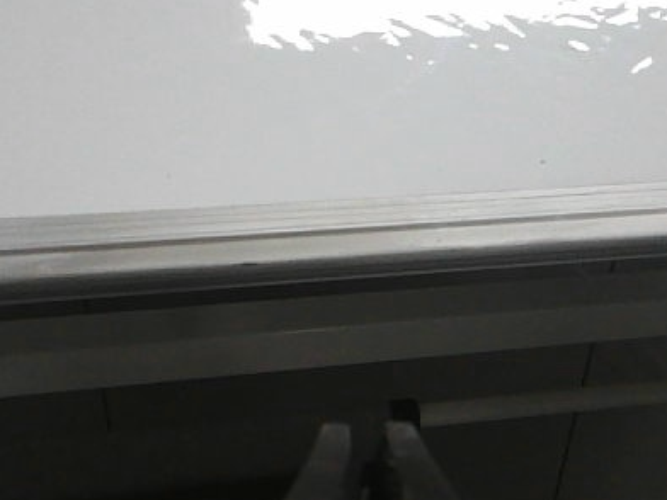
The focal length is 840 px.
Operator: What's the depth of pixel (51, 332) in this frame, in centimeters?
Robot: 23.7 centimeters
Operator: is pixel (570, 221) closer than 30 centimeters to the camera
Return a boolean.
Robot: true
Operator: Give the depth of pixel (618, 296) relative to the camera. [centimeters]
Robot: 26.7 centimeters
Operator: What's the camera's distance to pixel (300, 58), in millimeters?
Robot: 250 millimeters
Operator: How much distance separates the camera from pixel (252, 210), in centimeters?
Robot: 23.9 centimeters
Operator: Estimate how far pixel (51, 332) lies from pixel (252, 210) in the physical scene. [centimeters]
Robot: 6.5 centimeters
